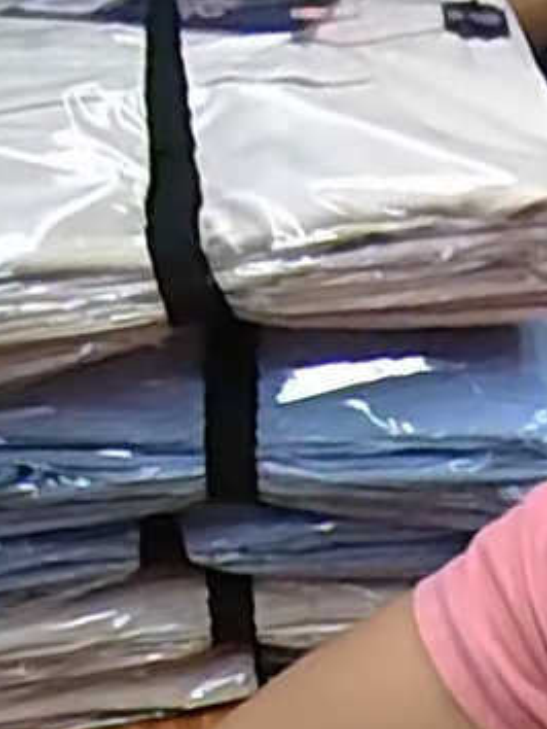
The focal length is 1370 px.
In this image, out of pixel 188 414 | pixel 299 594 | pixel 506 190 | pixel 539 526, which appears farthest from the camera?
pixel 299 594

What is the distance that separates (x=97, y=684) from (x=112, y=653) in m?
0.021

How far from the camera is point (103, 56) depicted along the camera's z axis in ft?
1.623

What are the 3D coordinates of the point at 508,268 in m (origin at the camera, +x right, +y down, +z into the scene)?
(0.078, -0.031, 0.454)

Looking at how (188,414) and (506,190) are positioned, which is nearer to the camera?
(506,190)

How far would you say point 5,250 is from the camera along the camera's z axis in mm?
445

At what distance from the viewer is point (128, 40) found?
505 millimetres

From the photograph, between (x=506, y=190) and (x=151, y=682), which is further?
(x=151, y=682)

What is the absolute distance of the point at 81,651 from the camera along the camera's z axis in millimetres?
558

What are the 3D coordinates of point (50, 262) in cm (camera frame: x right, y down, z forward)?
(-7.0, -3.1, 44.9)

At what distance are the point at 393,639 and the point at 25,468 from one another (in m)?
0.172

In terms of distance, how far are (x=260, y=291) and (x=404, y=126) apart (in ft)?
0.239

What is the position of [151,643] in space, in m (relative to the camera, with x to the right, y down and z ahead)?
(-0.051, 0.115, 0.560)

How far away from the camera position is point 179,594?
0.561 meters

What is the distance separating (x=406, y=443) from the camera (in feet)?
1.626

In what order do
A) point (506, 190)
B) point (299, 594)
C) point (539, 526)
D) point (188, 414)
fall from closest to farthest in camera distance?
1. point (539, 526)
2. point (506, 190)
3. point (188, 414)
4. point (299, 594)

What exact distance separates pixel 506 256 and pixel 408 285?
0.110 feet

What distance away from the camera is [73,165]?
0.464 meters

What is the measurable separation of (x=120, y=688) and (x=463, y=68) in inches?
11.28

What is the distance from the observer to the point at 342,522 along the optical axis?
0.534 m

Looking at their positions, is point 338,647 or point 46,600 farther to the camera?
point 46,600

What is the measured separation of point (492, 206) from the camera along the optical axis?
0.443 meters
